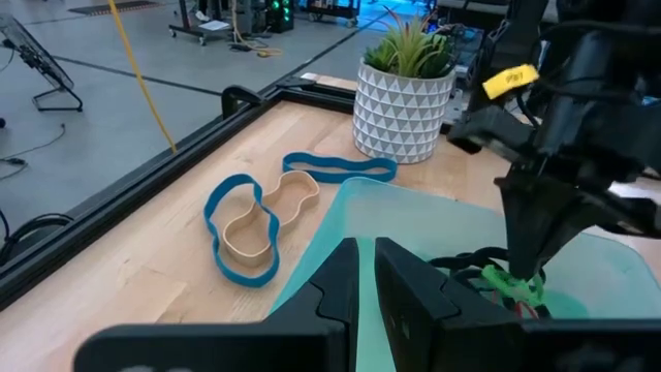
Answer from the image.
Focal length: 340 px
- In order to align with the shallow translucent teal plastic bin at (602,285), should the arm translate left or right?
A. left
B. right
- B
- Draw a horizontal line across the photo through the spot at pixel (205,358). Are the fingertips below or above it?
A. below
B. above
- B
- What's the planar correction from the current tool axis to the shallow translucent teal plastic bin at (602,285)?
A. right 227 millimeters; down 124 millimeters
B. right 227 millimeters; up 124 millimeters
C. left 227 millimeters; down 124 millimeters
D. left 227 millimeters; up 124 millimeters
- A
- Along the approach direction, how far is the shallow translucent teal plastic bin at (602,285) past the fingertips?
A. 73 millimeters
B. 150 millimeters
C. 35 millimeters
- B
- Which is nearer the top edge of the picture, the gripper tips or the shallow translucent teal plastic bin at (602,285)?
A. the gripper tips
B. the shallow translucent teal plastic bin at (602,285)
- A
